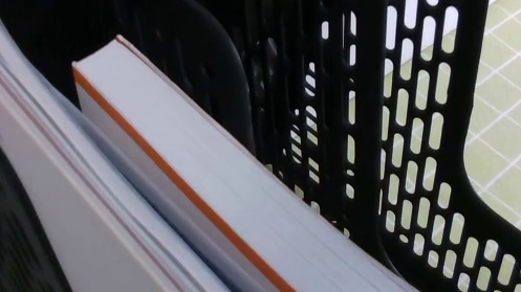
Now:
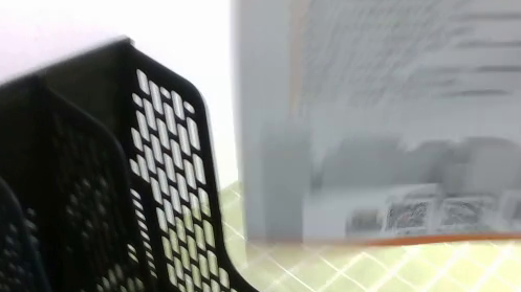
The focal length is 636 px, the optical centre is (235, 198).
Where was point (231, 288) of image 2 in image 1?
[453, 211]
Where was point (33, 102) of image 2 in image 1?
out of view
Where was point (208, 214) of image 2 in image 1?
[442, 103]
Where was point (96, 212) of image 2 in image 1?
[295, 94]
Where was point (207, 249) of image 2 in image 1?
[425, 155]
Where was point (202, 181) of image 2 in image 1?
[448, 50]
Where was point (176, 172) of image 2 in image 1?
[401, 36]
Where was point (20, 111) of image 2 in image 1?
out of view
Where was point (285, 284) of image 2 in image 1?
hidden
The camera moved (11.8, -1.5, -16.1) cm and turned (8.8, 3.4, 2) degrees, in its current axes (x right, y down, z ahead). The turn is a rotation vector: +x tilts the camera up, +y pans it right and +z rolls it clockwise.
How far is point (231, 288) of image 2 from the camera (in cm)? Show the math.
Match in image 1: (453, 211)
Lens distortion: small
Without the rotation = (453, 211) rotated by (-8.8, -3.4, -2) degrees = (416, 302)
Disparity in x = 416 - 231 = 185 px
Pixels from centre = 416 - 235 = 181 px
Depth = (focal length * move right - pixels from centre * move ahead) / disparity = (636 * 11.8 - 181 * (-16.1)) / 185 = (7504.8 - (-2914.1)) / 185 = 10418.9 / 185 = 56.3 cm
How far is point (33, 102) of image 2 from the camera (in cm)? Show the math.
Match in image 1: out of view, so can't triangulate
Depth: about 45.4 cm
